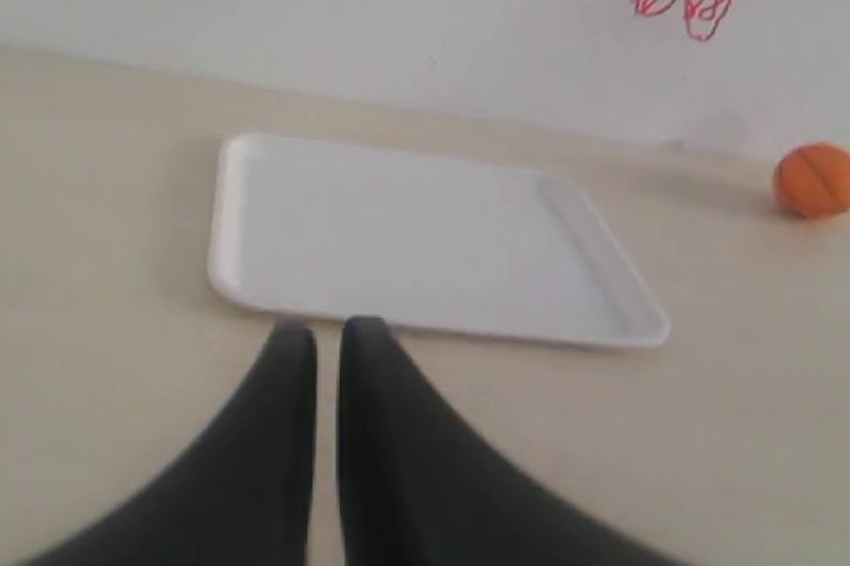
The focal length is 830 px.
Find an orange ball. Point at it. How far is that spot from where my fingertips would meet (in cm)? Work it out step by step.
Where the fingertips would meet: at (339, 417), depth ≈ 12.0 cm
Orange ball: at (817, 181), depth ≈ 63.8 cm
Forward = object depth − fingertip depth = 63.8 − 12.0 = 51.8 cm
Right of the fingertips ≈ 37.0 cm
Down from the fingertips ≈ -4.2 cm
Distance = √(forward² + right² + down²) = √(51.8² + 37.0² + (-4.2)²) = 63.8 cm
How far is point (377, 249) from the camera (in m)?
0.502
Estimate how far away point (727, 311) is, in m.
0.515
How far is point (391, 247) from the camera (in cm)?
50.6
